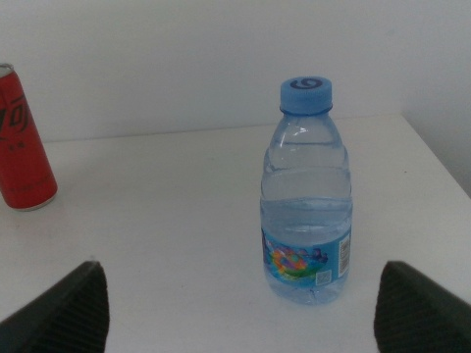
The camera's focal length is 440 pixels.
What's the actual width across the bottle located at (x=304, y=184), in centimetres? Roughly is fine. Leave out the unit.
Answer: 6
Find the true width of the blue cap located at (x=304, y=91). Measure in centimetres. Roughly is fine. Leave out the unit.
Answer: 3
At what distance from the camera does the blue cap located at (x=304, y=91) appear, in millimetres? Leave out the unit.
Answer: 252
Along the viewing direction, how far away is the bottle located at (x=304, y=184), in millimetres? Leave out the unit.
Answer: 282
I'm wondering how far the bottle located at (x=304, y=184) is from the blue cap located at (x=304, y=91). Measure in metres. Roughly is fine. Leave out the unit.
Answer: 0.06
